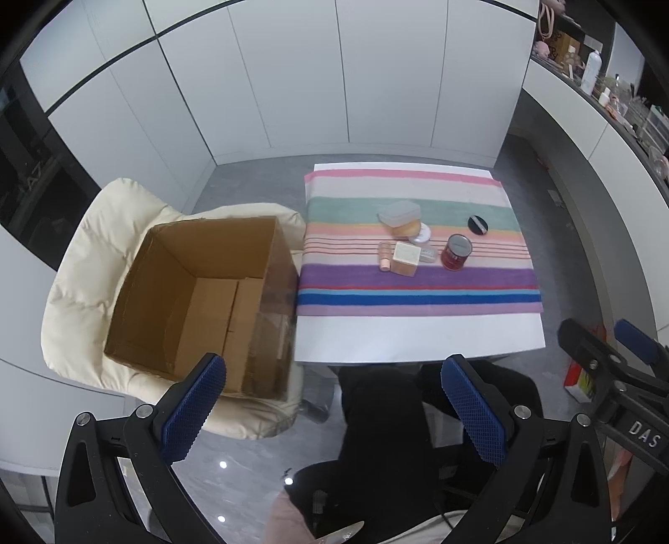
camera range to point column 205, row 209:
131 cm.
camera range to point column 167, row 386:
40 cm.
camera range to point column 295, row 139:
130 cm.
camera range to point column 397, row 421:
32 cm.
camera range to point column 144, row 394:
38 cm.
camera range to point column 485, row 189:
61 cm.
